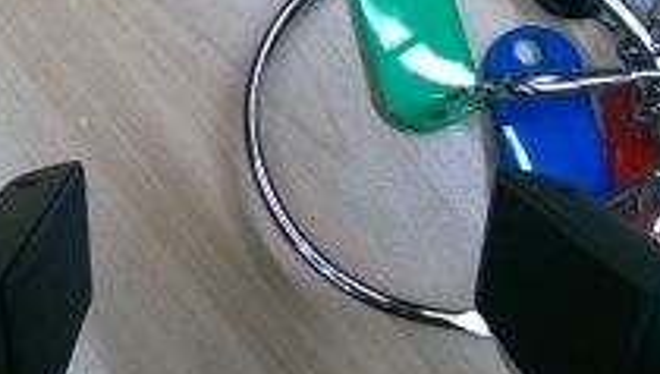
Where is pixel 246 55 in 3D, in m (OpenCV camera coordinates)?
(-0.019, -0.029, 0.149)

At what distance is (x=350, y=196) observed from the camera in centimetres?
15.1

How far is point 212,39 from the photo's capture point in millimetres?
148

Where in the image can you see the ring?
[303,202]

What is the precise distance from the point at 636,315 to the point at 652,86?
0.088 metres

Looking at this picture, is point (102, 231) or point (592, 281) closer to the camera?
point (592, 281)

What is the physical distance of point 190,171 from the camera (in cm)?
14.4

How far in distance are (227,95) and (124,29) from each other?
2.7 cm

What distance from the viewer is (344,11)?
15.4cm

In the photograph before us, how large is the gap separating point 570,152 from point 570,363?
78 millimetres

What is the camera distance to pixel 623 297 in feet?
0.252

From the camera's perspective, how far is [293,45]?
0.151m

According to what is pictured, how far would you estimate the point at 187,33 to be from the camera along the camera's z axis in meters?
0.147

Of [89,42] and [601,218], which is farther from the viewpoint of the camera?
[89,42]

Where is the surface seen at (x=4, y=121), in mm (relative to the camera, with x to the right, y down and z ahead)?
(-69, -14, 137)

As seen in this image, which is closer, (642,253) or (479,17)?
(642,253)

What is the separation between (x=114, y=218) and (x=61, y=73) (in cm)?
3.3

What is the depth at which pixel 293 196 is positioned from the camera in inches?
5.86
